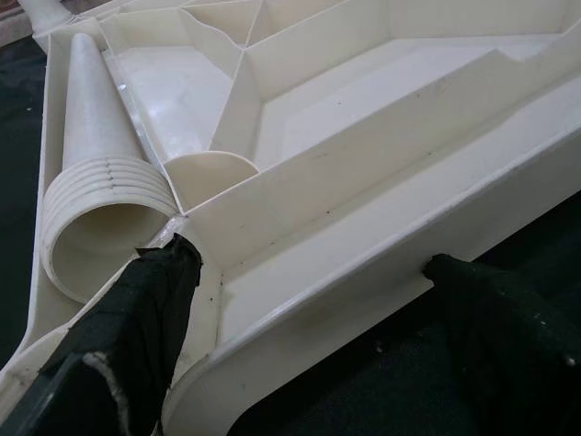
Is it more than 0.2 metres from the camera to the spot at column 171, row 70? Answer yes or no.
yes
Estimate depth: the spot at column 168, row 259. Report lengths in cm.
Around 8.4 centimetres.
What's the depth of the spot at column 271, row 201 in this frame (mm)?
125 millimetres or so.
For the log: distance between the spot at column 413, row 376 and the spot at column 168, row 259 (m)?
Around 0.071 metres, point to point.
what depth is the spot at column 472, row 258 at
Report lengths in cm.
Looks like 11.3 centimetres.
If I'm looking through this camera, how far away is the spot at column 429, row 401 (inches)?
Roughly 3.8 inches.
